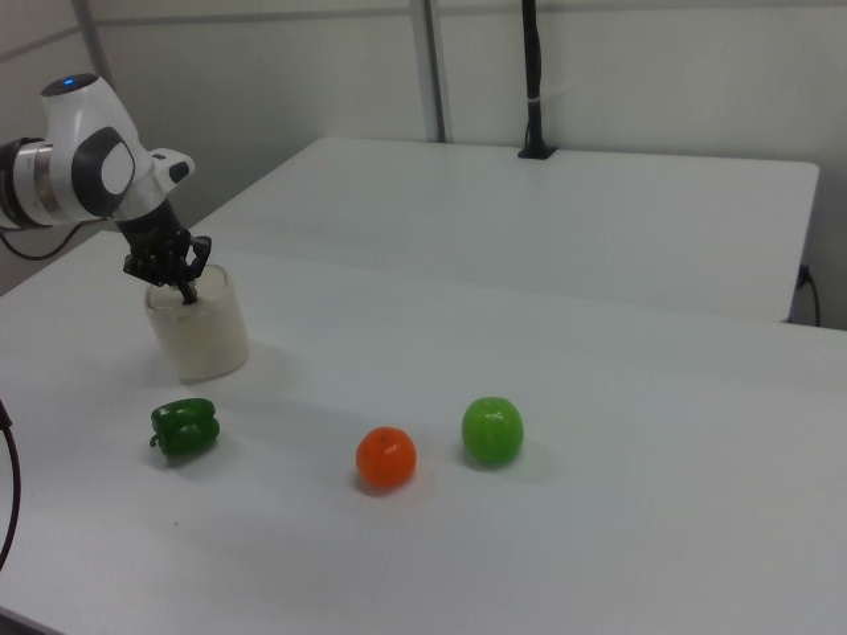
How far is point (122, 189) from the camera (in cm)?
94.4
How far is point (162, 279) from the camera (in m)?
1.158
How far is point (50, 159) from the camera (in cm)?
90.0
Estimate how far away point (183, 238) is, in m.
1.114
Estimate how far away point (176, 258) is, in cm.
112.7
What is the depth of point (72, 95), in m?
0.924
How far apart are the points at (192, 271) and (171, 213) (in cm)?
10.0
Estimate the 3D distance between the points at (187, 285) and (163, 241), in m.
0.105
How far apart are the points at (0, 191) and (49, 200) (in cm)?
5.8
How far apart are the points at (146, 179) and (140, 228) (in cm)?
7.1
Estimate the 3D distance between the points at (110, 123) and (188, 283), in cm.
28.5
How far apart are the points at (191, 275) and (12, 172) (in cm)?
30.7
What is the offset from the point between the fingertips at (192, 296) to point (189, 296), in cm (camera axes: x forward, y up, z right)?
-1.2, 0.0, 0.0
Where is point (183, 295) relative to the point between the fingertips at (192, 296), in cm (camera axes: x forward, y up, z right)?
-1.9, 0.1, -0.8
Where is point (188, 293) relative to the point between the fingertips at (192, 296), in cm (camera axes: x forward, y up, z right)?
-2.1, 0.5, 0.0
